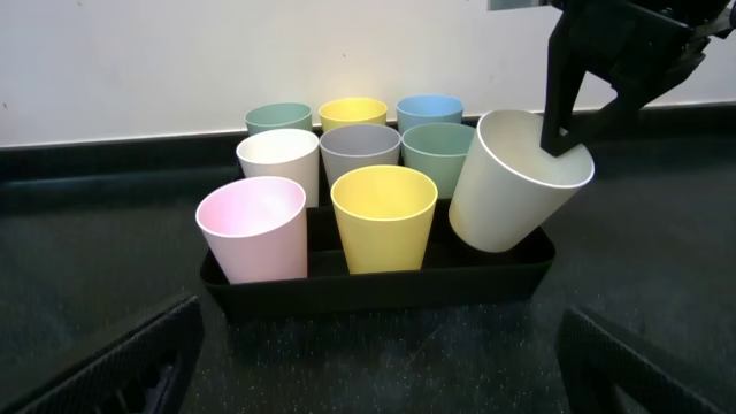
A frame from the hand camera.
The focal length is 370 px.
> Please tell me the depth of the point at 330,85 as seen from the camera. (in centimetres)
47.1 centimetres.
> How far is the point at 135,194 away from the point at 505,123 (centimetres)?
44.4 centimetres.
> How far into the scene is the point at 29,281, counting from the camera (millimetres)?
345 millimetres.
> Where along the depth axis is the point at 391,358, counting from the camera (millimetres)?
254 millimetres.
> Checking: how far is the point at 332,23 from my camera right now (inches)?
17.1 inches.
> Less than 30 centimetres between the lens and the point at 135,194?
Nope.
